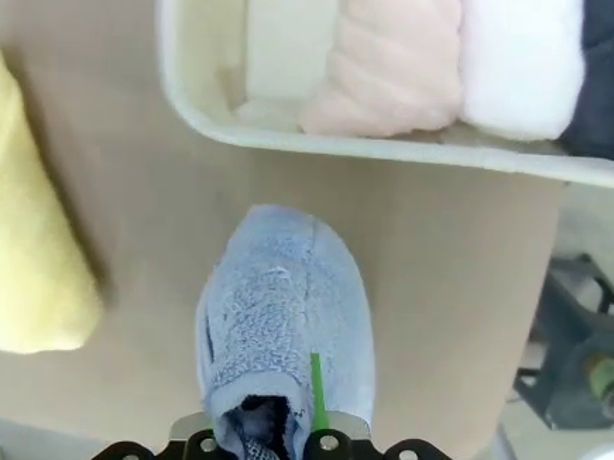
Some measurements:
the spot at pixel (607,261) vs the spot at pixel (126,83) nearer camera: the spot at pixel (126,83)
sensor-to-spot at pixel (401,24) distance: 24.7 centimetres
closer to viewer the spot at pixel (281,359) vs the spot at pixel (275,21): the spot at pixel (281,359)
Euclidean distance the spot at pixel (401,24) to the spot at pixel (126,83): 19.1 centimetres
direct distance the spot at pixel (27,155)–the spot at pixel (281,359): 26.4 centimetres
